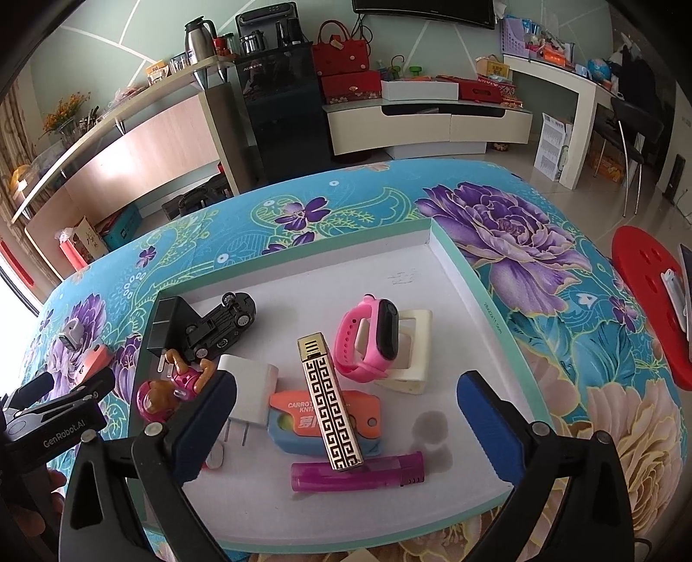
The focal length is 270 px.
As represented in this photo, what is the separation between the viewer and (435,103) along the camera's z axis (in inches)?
40.36

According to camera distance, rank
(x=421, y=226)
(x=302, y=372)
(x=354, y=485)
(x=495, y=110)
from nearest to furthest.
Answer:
(x=354, y=485) < (x=302, y=372) < (x=421, y=226) < (x=495, y=110)

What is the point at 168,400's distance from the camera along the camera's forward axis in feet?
0.499

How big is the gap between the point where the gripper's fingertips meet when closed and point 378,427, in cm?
4.3

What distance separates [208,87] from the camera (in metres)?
0.620

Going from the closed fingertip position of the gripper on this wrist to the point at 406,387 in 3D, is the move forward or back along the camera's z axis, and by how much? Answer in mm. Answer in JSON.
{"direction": "forward", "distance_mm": 29}

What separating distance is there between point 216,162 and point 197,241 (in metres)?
1.335

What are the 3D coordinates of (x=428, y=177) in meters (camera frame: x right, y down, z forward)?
(0.116, -0.167, 0.328)

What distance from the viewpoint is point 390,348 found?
145 mm

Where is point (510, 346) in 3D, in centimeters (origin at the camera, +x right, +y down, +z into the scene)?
(11.1, 3.3, 15.2)

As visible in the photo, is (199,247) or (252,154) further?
(252,154)

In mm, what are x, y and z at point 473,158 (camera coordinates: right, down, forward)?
(772, -835, 1301)

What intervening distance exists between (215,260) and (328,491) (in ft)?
0.865

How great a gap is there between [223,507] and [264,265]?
0.210 metres

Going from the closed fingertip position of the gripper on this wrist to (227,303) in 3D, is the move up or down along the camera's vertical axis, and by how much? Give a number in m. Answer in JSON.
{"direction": "up", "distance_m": 0.031}

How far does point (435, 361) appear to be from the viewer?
17.9 cm

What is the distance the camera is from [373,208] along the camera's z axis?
297 millimetres

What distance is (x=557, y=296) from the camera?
0.627ft

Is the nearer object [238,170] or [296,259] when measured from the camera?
[296,259]

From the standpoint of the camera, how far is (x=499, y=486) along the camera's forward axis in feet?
0.378

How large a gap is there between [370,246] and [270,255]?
9.3cm

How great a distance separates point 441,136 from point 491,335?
54.94 inches

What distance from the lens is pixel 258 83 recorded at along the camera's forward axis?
2.573 feet

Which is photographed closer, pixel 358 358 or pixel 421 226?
pixel 358 358

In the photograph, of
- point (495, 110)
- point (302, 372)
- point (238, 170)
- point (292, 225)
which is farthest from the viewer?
point (495, 110)

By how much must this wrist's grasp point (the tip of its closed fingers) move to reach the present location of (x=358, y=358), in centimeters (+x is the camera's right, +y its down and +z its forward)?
(0.7, 0.2, 3.3)

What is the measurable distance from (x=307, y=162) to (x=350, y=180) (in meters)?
0.951
